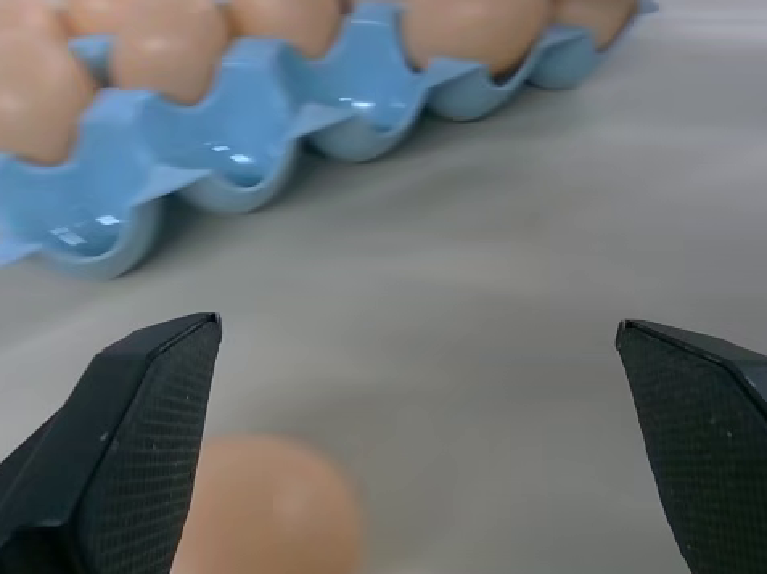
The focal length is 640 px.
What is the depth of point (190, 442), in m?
0.09
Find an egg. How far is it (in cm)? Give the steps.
Location: (481, 5)
Opposite edges: (406, 2), (549, 20)
Size in pixels = √((549 - 406)² + (20 - 2)²) = 144 px
Physical size ≈ 5.1 cm
Depth = focal length × physical size / size in pixels = 640 × 5.1 / 144 = 22.7 cm
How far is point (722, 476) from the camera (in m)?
0.07
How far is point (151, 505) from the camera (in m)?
0.07
